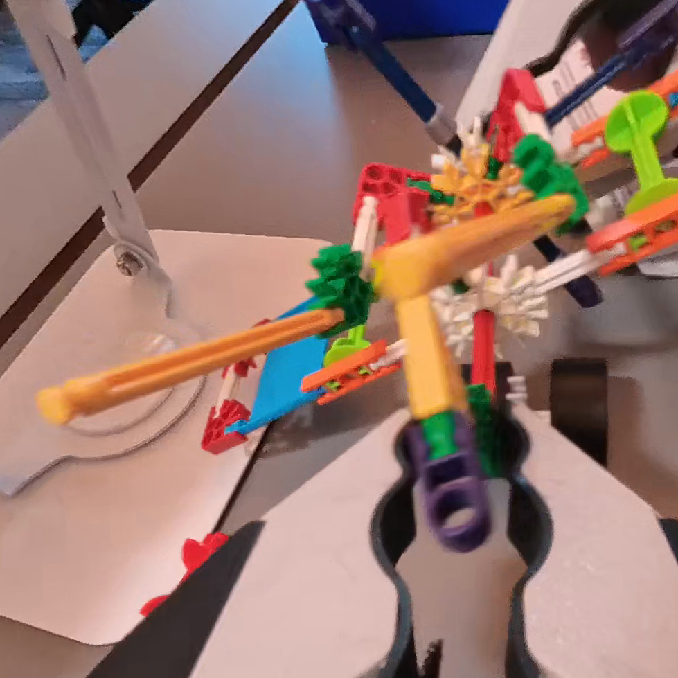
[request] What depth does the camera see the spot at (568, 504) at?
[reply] About 8.7 cm
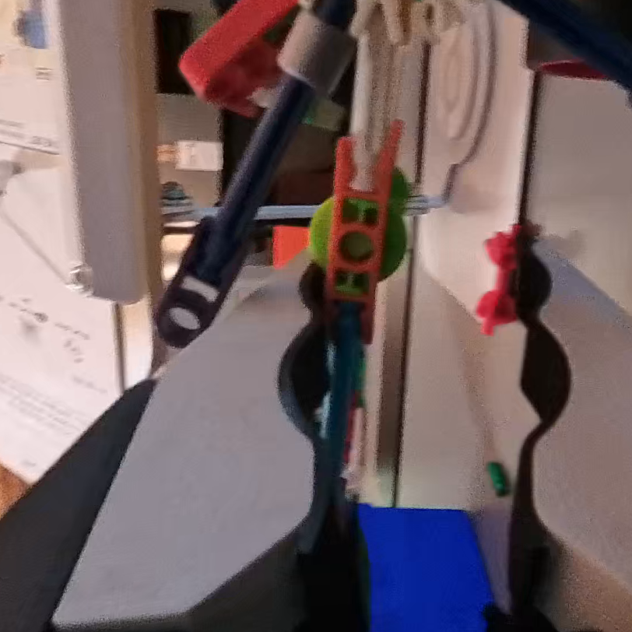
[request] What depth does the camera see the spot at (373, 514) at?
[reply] About 31.3 cm
